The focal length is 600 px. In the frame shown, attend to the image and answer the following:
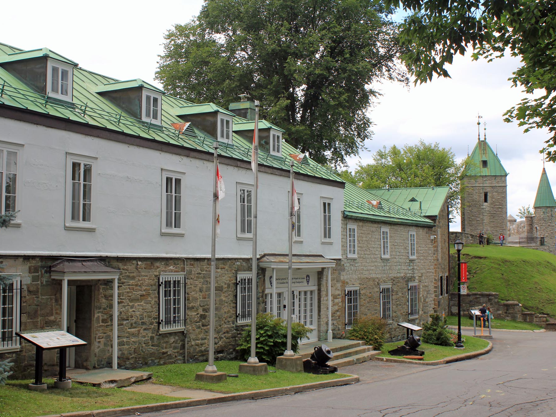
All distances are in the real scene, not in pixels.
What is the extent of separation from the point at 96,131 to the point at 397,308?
773 inches

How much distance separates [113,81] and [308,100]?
18874mm

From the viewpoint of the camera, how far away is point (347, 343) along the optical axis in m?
23.5

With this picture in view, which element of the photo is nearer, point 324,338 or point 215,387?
point 215,387

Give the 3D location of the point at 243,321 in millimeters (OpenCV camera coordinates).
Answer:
(-1129, 3739, 19837)

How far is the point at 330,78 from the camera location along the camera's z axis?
3546 cm

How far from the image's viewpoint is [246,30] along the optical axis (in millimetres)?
36177

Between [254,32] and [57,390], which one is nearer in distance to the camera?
[57,390]

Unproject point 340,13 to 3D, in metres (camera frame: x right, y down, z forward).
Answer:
(3.75, -11.76, 36.12)

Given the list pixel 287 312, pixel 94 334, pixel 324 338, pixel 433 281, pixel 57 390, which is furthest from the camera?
pixel 433 281

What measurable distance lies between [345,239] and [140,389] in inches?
565

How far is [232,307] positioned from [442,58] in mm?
11372

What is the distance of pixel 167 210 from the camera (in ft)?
56.4

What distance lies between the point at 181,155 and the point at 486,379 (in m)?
11.2

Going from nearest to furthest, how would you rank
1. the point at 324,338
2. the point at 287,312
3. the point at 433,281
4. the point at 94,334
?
the point at 94,334, the point at 287,312, the point at 324,338, the point at 433,281

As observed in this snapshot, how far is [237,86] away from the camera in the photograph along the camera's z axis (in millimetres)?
36048

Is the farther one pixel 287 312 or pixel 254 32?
pixel 254 32

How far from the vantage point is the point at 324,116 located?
35.8 metres

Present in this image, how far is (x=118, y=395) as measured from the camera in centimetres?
1206

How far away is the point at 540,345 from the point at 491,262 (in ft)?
63.6

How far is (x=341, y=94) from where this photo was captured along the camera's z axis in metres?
34.9

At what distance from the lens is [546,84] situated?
13090 mm

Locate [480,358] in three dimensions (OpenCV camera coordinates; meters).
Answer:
(8.42, 6.24, 25.02)
